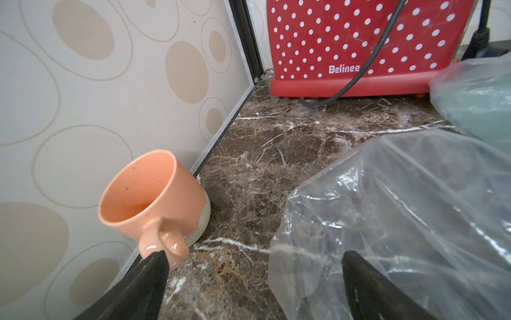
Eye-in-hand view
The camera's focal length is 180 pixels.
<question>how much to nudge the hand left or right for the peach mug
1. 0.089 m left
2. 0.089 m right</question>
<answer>1</answer>
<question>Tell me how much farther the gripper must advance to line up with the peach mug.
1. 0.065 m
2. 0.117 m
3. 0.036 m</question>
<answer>1</answer>
